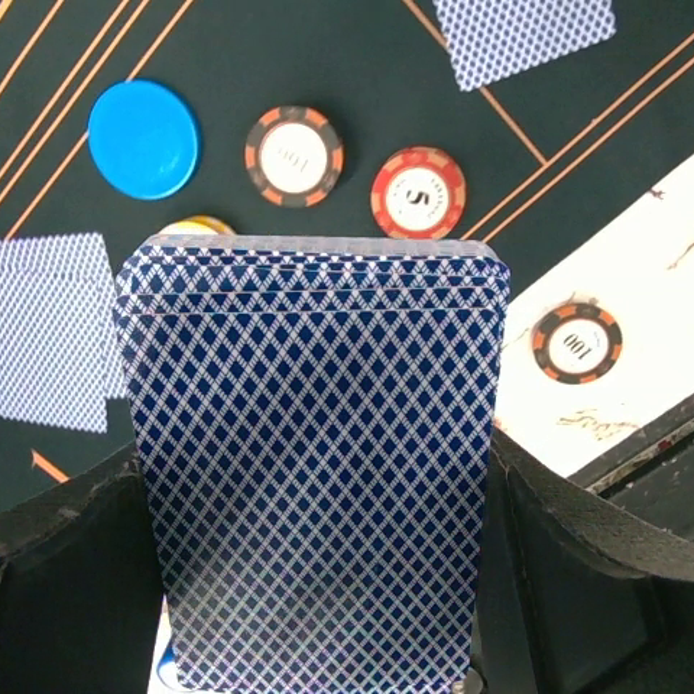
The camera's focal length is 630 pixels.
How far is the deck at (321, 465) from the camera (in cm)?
11.3
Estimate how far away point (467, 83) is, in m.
0.257
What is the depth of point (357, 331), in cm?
10.3
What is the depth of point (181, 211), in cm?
29.1
